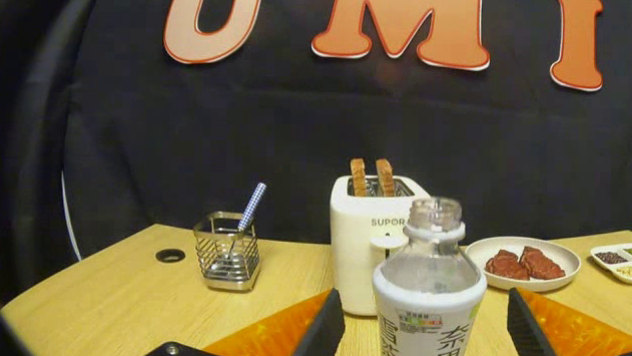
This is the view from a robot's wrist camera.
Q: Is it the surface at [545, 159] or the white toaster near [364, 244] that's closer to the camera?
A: The white toaster near [364, 244] is in front.
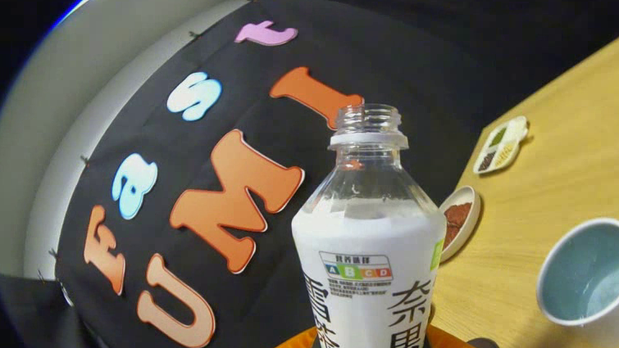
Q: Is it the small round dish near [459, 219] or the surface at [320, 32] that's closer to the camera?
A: The small round dish near [459, 219] is in front.
